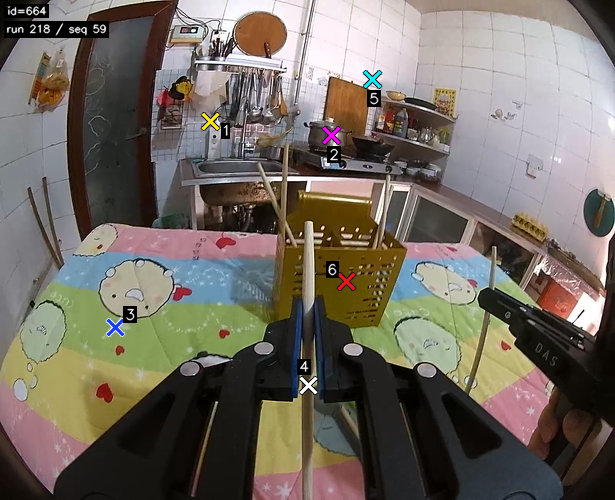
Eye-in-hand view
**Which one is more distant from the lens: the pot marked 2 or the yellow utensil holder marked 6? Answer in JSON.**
{"answer": "pot"}

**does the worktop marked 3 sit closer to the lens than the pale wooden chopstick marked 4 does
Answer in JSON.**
{"answer": false}

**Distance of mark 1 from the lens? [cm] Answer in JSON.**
{"answer_cm": 123.6}

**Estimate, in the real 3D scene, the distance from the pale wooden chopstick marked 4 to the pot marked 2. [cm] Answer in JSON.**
{"answer_cm": 139.5}

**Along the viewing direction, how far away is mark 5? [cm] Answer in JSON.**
{"answer_cm": 162.5}

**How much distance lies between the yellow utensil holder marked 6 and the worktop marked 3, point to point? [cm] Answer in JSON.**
{"answer_cm": 30.7}

